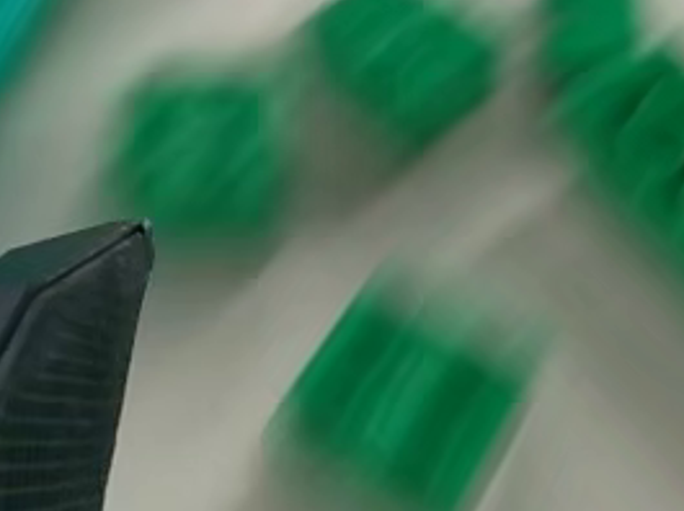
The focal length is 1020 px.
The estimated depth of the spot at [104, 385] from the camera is 9.1 centimeters.
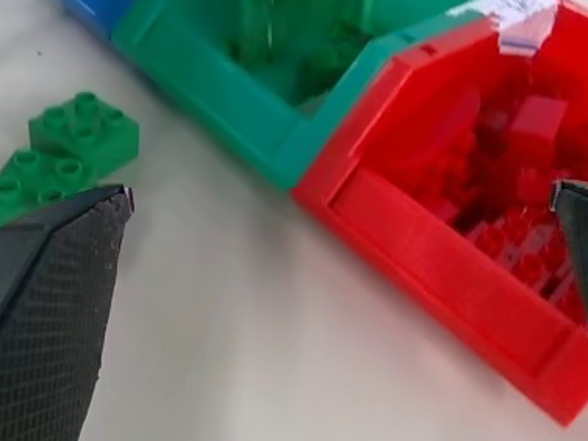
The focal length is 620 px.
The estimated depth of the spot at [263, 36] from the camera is 31.5 centimeters.
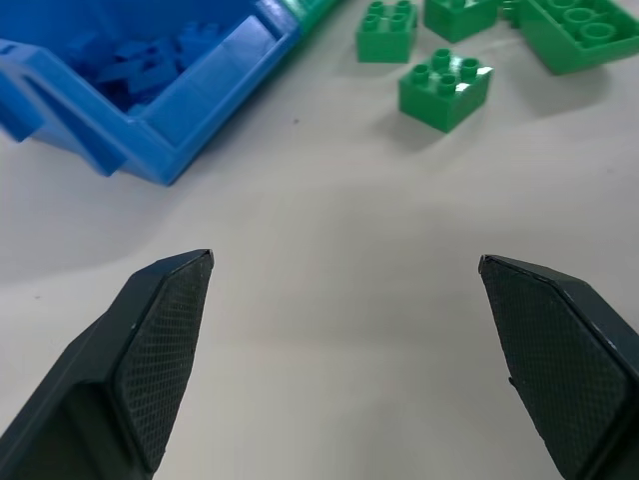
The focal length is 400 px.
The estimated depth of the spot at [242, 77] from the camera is 20.6 centimeters.
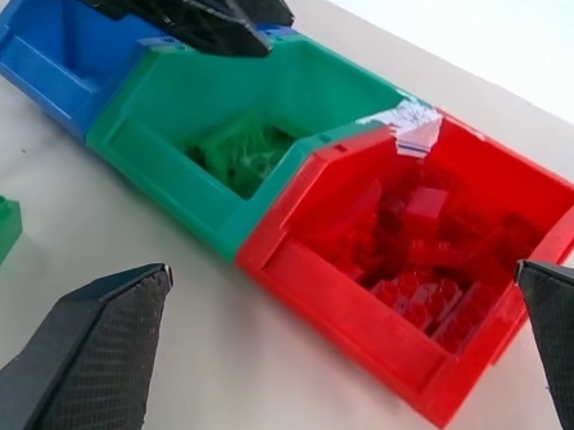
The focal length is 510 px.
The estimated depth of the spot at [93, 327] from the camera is 7.0 centimeters.
